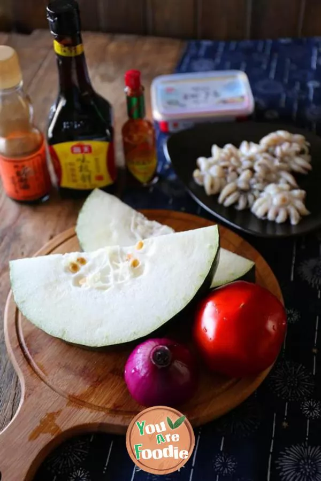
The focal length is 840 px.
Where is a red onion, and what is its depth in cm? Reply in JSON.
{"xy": [161, 373], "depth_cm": 67.8}
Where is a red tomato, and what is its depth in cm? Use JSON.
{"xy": [240, 328], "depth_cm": 69.0}
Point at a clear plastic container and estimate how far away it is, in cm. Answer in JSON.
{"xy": [200, 99], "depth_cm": 102.7}
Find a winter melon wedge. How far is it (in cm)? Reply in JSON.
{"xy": [115, 287], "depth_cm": 74.8}
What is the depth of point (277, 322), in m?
0.70
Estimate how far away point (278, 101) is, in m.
1.06
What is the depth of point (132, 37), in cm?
120.9
